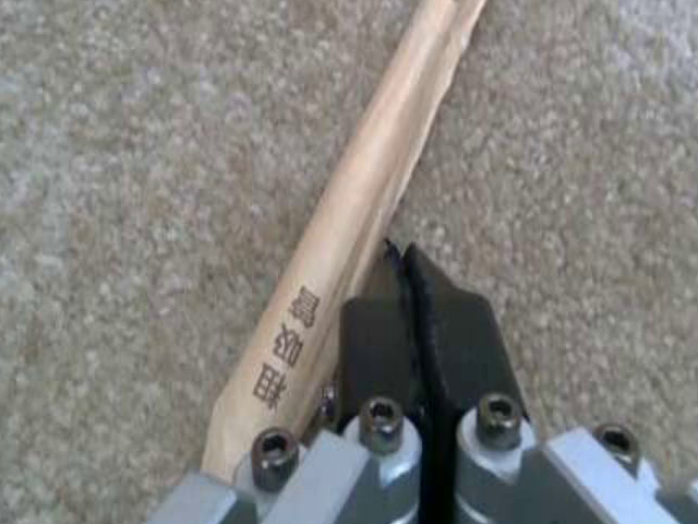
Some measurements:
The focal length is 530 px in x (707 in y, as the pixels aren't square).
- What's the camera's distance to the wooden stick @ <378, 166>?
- 129 mm
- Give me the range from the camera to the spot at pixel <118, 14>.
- 147 mm
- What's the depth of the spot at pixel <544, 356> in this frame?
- 119 mm
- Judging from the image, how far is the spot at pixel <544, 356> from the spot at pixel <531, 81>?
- 60 mm
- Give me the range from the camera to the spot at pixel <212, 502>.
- 73 mm
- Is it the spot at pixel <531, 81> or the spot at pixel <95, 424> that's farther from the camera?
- the spot at pixel <531, 81>
